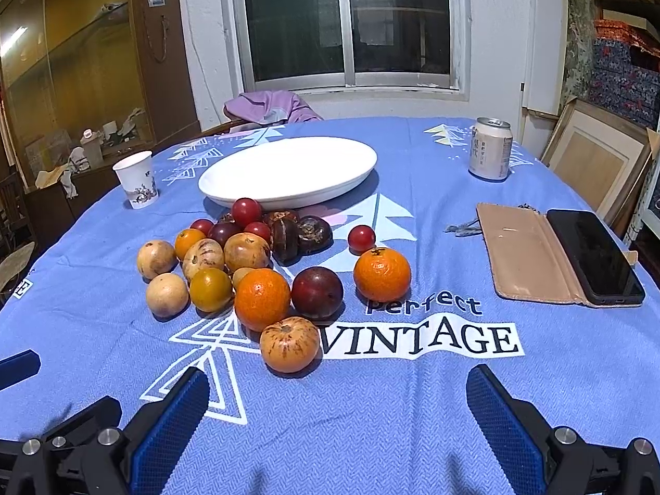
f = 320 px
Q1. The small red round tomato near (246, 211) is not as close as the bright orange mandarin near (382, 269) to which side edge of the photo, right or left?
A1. Right.

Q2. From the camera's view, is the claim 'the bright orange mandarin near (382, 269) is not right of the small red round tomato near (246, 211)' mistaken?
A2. Yes.

